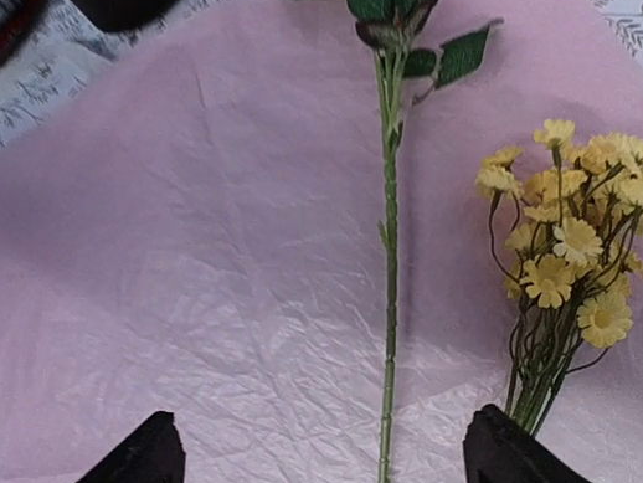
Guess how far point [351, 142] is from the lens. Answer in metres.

Close to 0.23 metres.

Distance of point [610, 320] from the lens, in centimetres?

Looks like 14 centimetres.

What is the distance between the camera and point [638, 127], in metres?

Approximately 0.19 metres.

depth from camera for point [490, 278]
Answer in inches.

Approximately 8 inches.

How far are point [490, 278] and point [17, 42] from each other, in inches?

roughly 19 inches

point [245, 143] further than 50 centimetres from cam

no

